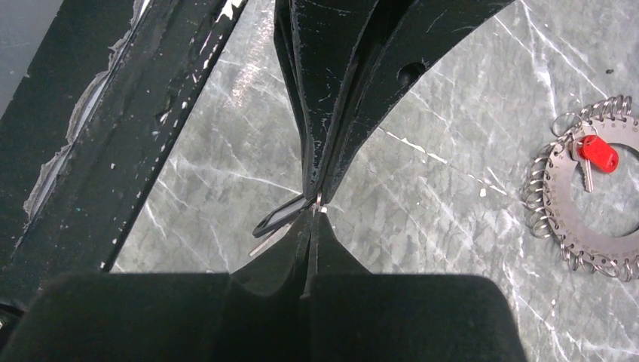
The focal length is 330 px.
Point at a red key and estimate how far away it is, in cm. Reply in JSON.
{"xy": [595, 150], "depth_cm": 29.0}
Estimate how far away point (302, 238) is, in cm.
10.8
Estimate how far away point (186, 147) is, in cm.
26.4
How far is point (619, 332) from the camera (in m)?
0.303
